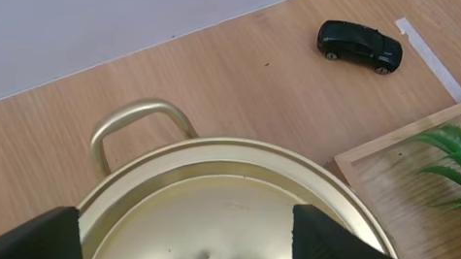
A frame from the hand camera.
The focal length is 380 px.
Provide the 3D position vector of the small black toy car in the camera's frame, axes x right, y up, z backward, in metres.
[0.090, 0.067, -0.291]
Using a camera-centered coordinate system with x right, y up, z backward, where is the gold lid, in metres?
[-0.015, -0.044, -0.188]
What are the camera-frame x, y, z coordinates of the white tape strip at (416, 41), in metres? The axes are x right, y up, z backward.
[0.162, 0.073, -0.319]
